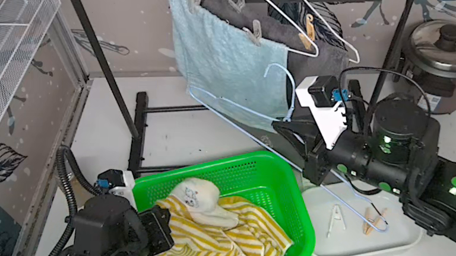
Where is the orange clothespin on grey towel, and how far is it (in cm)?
(309, 24), 74.4 cm
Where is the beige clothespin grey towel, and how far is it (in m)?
(238, 6), 0.818 m
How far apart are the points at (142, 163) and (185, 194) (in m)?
0.28
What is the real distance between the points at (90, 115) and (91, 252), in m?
0.71
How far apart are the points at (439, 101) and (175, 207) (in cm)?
67.8
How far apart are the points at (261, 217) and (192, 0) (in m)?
0.47
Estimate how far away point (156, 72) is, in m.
1.28
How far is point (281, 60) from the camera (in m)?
0.78
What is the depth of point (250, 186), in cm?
98.6
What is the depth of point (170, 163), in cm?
104.5
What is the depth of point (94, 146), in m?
1.09
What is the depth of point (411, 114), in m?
0.49
